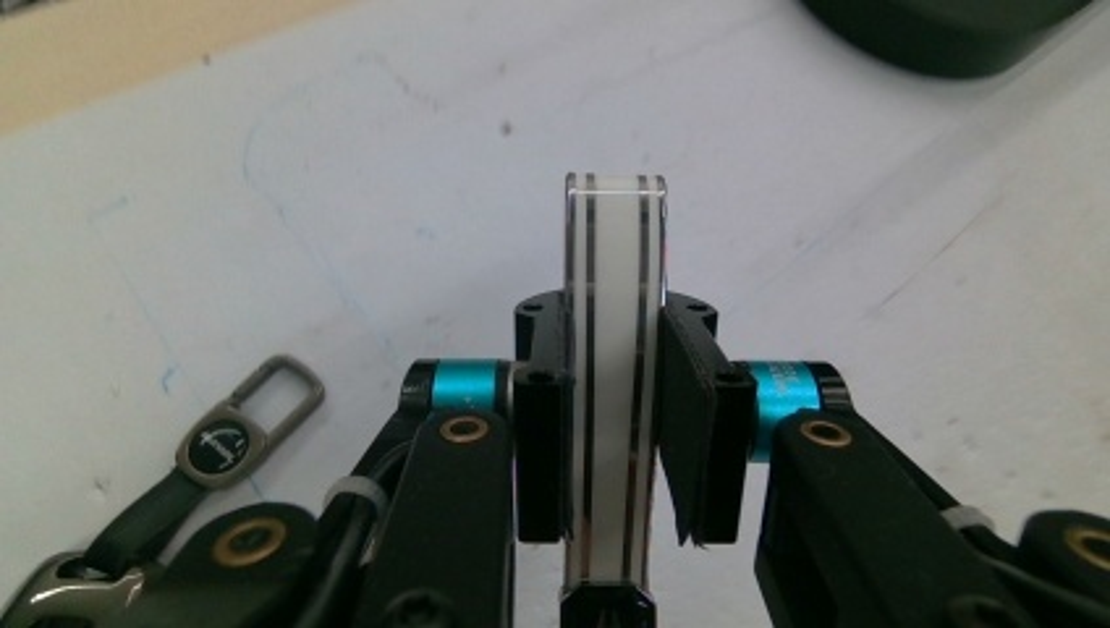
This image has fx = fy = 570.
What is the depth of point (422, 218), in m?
0.210
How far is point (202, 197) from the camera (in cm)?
20.1
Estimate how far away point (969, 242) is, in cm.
24.3
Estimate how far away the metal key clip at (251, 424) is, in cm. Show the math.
Physical size ≈ 2.1 cm
Opposite edges: (225, 397), (272, 447)
Apparent size = √((272 − 225)² + (447 − 397)²) = 69 px
Distance from the camera = focal length × physical size ÷ apparent size = 570 × 2.1 ÷ 69 = 17.3 cm
